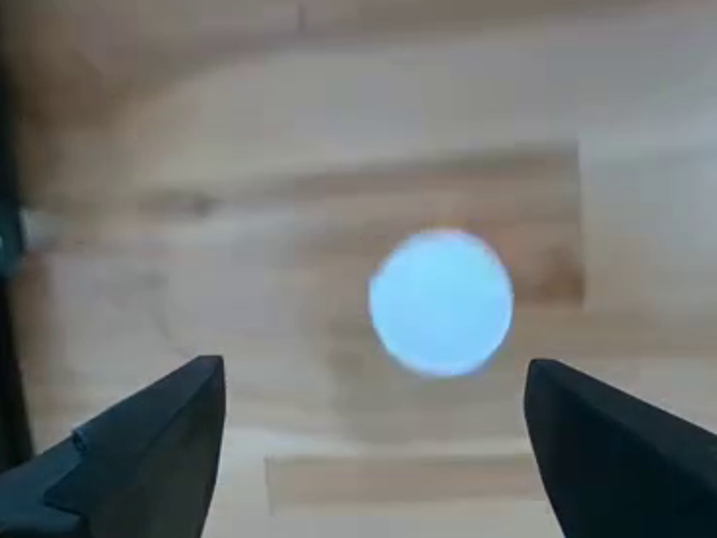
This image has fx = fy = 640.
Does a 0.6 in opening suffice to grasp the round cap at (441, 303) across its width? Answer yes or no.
No
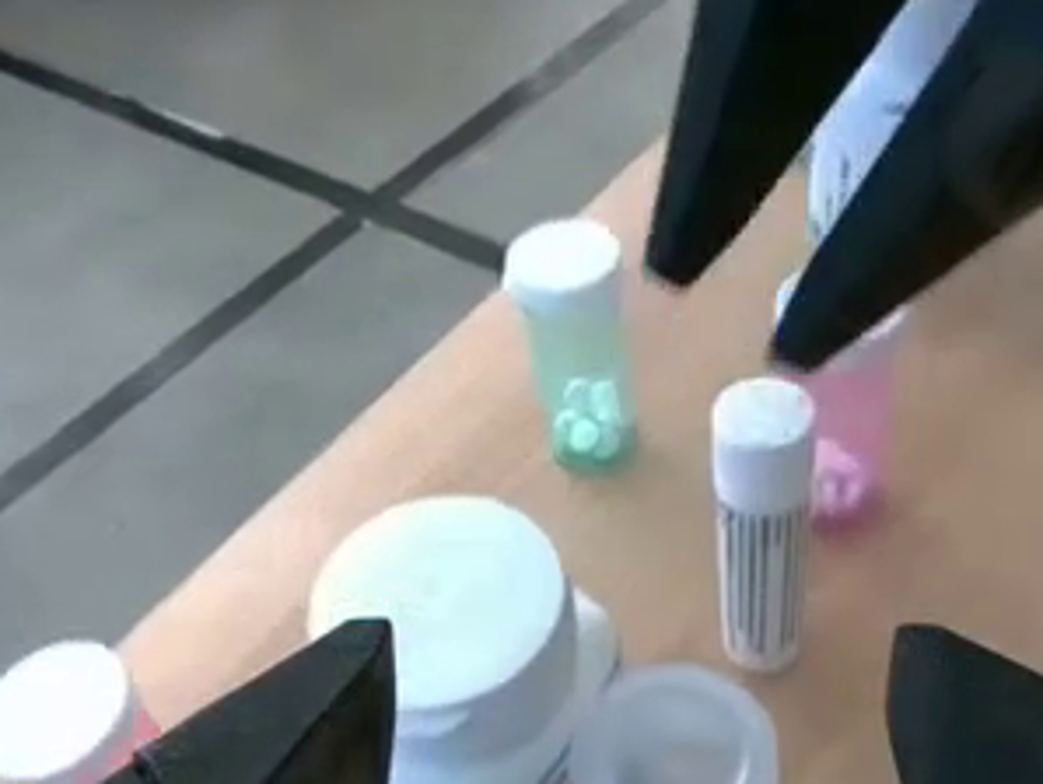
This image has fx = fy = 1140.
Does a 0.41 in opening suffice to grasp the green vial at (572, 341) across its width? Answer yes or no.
No
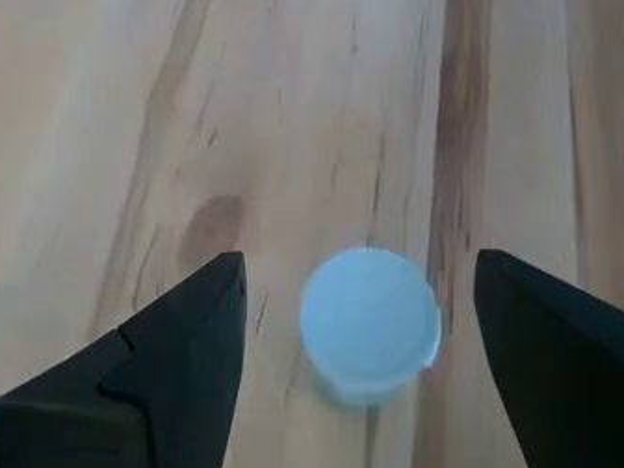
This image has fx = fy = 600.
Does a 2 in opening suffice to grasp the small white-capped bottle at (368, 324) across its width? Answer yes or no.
Yes
